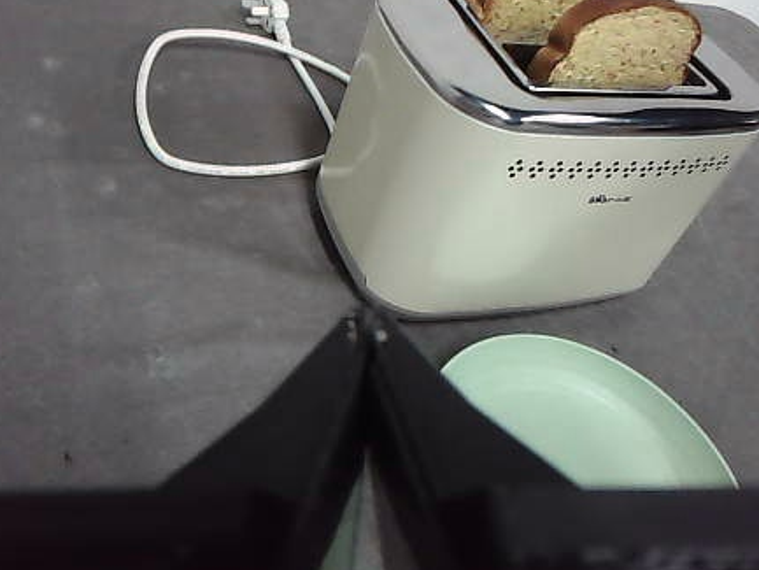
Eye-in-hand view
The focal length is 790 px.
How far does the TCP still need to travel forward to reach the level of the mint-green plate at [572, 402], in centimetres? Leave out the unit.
30.0

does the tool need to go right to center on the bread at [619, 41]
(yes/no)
yes

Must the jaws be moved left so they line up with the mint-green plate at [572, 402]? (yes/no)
no

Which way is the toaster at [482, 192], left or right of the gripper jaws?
right

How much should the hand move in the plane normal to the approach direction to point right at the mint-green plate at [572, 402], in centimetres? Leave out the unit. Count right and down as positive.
(12.8, 23.5)

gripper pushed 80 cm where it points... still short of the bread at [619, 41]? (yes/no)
no

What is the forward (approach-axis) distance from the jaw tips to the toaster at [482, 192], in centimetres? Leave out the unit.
29.2

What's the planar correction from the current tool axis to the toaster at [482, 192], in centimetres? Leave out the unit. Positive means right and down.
(6.5, 9.1)

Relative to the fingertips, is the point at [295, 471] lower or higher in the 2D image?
lower

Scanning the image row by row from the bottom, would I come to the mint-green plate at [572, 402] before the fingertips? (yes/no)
yes

